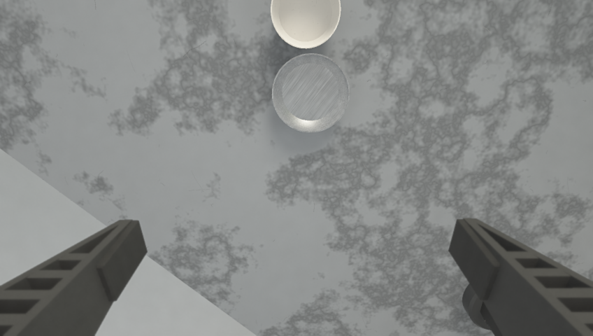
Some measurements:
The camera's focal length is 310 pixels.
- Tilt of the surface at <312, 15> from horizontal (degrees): 0 degrees
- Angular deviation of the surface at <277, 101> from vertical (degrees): 32 degrees
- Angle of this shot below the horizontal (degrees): 69 degrees
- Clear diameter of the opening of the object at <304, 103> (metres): 0.076 m
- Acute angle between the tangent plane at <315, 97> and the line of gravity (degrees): 90 degrees
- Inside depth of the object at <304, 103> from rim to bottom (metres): 0.014 m
